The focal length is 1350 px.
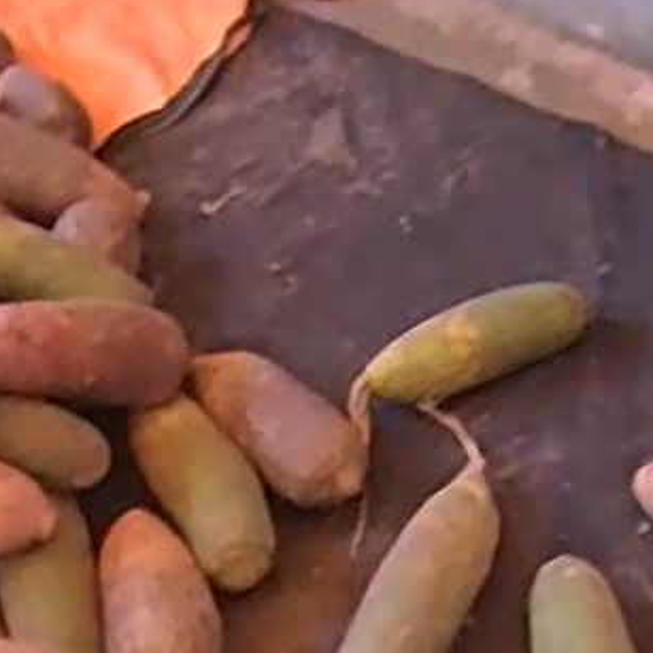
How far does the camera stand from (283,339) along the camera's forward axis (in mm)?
1020

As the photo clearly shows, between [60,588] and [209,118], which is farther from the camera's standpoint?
[209,118]

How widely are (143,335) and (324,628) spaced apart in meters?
0.219

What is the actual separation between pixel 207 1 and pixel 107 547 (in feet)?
2.116

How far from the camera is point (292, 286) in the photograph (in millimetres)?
1055

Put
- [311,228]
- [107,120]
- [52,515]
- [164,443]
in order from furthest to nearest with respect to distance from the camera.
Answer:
[107,120]
[311,228]
[164,443]
[52,515]

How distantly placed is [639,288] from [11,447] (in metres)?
0.495

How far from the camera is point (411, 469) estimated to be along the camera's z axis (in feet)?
3.013

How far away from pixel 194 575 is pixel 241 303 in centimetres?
28.4

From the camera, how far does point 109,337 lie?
0.863 m

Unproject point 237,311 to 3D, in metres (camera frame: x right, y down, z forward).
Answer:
(-0.069, -0.011, 1.031)

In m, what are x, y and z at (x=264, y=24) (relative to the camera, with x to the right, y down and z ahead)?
(-0.058, -0.286, 1.266)

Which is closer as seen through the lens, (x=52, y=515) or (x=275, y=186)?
(x=52, y=515)

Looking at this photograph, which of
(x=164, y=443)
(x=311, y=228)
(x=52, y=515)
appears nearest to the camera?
(x=52, y=515)

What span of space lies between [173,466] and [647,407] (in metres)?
0.337

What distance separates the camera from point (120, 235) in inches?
39.70

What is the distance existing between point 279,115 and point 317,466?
0.428m

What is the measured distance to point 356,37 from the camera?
1.275 metres

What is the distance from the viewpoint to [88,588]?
2.698 feet

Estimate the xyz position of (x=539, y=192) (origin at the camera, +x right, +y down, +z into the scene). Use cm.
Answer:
(17.6, -11.2, 113.8)

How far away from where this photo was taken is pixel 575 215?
3.639ft

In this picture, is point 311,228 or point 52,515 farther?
point 311,228

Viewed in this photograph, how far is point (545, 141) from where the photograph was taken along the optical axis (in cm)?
119.2
